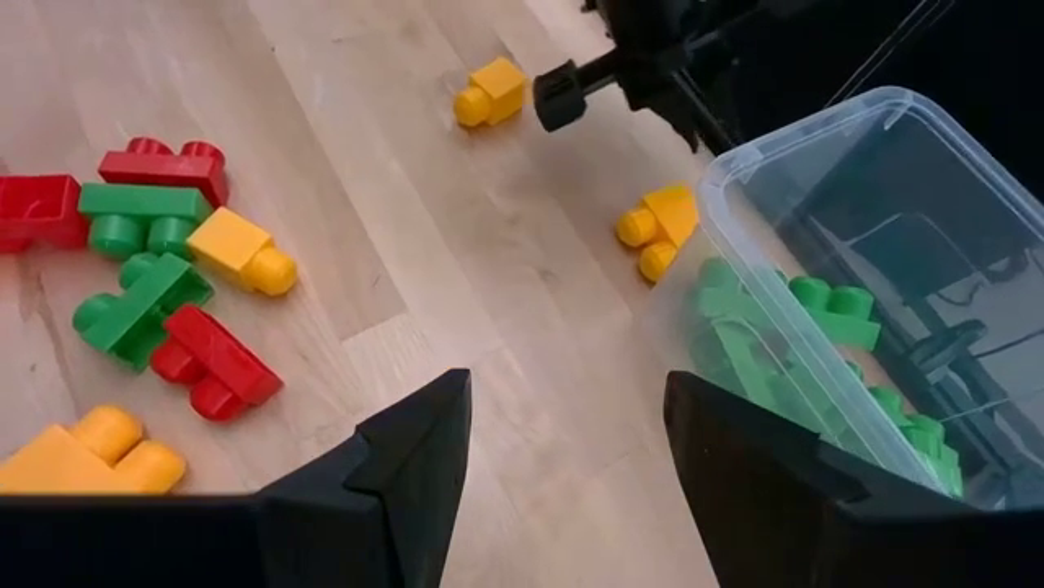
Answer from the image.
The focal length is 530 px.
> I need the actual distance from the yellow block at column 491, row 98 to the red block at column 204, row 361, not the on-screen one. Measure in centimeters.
Approximately 26.8 centimetres.
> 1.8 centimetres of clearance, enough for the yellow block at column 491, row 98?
No.
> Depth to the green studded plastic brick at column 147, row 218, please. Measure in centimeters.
Approximately 31.7 centimetres.
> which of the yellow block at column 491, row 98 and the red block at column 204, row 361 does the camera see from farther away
The yellow block.
